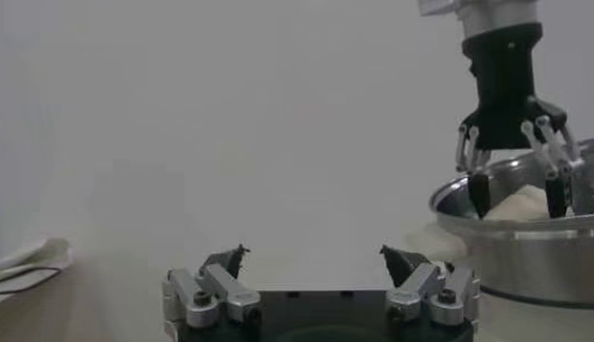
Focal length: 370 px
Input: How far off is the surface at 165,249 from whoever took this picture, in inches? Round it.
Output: 27 inches
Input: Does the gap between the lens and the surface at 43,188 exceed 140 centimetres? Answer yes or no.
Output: no
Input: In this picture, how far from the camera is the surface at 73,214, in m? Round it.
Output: 0.68 metres
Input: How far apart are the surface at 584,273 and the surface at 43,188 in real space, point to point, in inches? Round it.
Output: 31 inches
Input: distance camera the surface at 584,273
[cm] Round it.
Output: 27 centimetres
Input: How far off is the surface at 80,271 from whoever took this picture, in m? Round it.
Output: 0.69 metres
